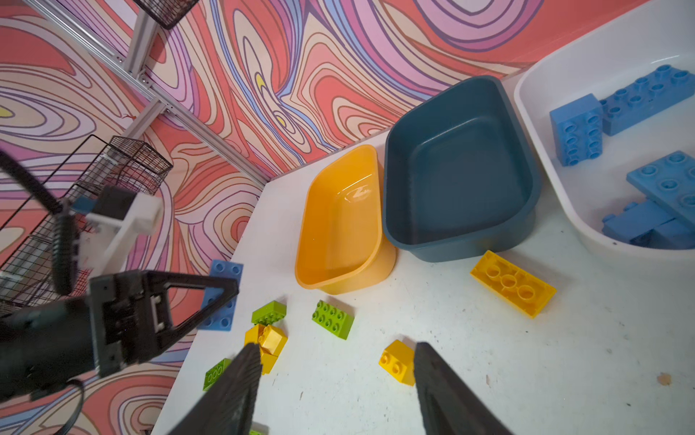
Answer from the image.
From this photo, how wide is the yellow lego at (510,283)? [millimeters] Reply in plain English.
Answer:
Approximately 32 millimetres.
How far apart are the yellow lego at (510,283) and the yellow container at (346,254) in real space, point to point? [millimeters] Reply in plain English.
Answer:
244 millimetres
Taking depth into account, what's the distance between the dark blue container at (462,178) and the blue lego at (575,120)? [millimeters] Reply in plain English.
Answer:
Best guess: 132 millimetres.
